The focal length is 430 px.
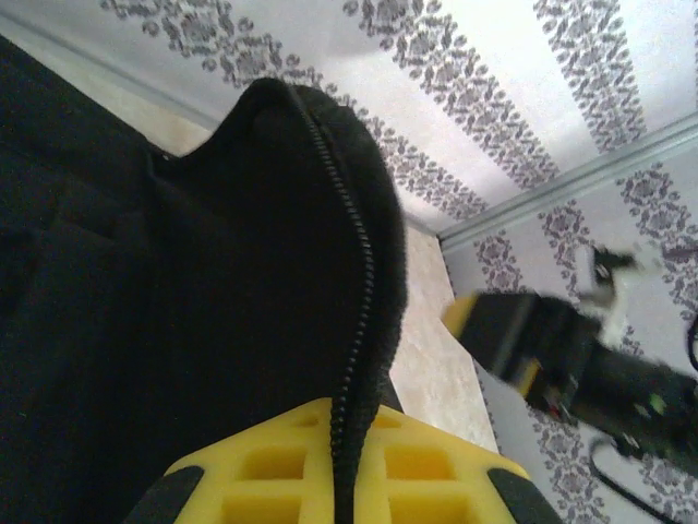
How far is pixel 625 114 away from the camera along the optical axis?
62.0cm

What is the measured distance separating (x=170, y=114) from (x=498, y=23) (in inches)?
13.47

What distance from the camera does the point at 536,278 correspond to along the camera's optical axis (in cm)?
78.5

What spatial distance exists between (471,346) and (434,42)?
0.329 m

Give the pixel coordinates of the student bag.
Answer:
(218, 284)

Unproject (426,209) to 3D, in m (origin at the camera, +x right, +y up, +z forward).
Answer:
(0.156, 0.104, 0.787)

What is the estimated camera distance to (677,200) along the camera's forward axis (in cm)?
66.6

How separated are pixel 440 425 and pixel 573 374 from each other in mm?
352

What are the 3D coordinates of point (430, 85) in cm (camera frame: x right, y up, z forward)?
(10.4, 21.0, 50.0)

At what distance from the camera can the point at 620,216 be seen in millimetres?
713

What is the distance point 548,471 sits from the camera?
71.6cm

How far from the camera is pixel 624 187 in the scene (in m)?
0.715

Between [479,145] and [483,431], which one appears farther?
[483,431]

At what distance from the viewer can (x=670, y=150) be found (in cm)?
67.6

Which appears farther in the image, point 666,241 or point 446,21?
point 666,241

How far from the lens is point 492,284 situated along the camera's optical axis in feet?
2.737

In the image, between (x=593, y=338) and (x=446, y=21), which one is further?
(x=446, y=21)

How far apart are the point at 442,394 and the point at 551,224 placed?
0.392m
